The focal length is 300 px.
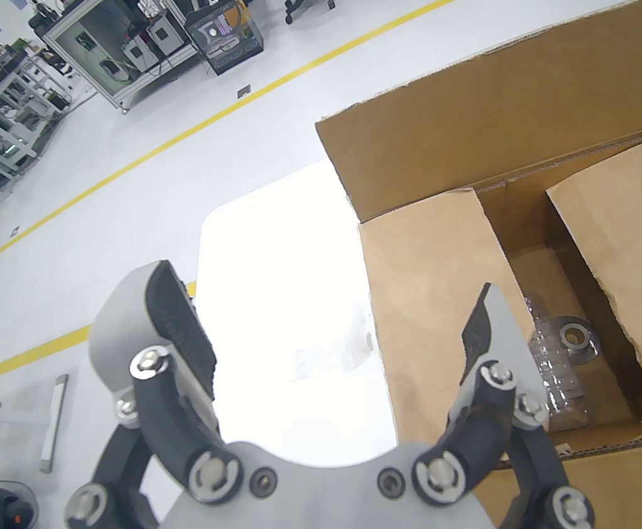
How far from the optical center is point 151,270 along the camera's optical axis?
3.93 inches

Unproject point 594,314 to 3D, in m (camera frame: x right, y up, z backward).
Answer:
(0.317, -0.058, -0.323)

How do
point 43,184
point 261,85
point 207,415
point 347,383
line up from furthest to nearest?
point 43,184 > point 261,85 > point 347,383 > point 207,415

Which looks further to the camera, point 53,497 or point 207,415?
point 53,497

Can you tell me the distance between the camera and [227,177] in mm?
1880

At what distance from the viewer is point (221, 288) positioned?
0.594 metres

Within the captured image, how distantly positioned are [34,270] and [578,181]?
3312 millimetres

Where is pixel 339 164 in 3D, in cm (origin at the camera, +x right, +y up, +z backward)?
(1.7, 9.3, -28.1)

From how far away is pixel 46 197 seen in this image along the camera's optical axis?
3.011 m

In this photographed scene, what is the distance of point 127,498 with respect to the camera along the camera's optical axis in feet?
0.218

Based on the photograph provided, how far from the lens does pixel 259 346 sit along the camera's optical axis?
0.499m

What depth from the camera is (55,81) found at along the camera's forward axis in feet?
13.418

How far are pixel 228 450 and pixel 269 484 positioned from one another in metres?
0.011

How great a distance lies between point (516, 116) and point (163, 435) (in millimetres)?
315

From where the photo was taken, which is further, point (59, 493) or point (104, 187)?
point (104, 187)

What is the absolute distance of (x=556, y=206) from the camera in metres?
0.286

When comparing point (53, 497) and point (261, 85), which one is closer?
point (53, 497)

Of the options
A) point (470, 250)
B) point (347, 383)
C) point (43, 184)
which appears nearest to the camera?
point (470, 250)

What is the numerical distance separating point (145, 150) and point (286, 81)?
133.8 cm

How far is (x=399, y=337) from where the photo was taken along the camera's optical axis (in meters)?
0.255

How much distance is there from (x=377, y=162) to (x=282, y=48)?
2716 mm

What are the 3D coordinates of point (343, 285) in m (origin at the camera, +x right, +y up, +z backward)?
(0.038, -0.035, -0.488)

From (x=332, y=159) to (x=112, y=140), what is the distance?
356.5cm
